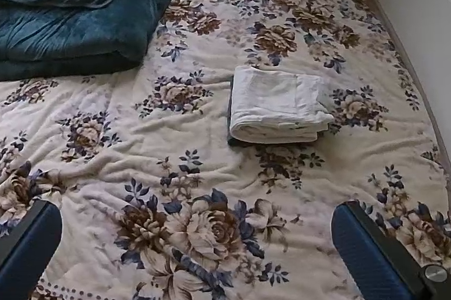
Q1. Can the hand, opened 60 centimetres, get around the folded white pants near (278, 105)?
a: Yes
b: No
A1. a: Yes

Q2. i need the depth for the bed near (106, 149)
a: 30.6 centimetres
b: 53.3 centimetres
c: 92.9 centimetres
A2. c: 92.9 centimetres

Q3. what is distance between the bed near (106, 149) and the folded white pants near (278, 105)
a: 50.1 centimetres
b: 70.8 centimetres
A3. a: 50.1 centimetres

